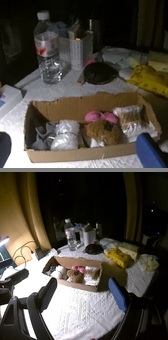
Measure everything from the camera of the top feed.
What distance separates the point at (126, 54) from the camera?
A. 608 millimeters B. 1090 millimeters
A. 608 millimeters

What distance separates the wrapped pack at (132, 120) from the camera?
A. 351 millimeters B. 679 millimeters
A. 351 millimeters

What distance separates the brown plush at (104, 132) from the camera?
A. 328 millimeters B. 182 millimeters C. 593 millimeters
A. 328 millimeters

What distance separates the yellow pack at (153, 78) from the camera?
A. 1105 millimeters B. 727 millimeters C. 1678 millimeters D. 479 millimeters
D. 479 millimeters

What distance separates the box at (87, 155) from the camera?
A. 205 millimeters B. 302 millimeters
B. 302 millimeters

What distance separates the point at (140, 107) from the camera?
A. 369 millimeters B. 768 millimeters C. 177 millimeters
A. 369 millimeters

